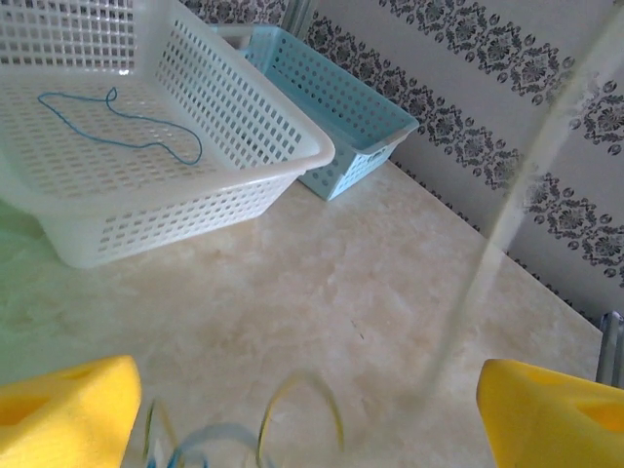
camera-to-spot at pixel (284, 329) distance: 32.7 centimetres.
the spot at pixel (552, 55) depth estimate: 51.6 centimetres.
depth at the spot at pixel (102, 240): 26.1 centimetres.
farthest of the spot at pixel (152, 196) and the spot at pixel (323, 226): The spot at pixel (323, 226).
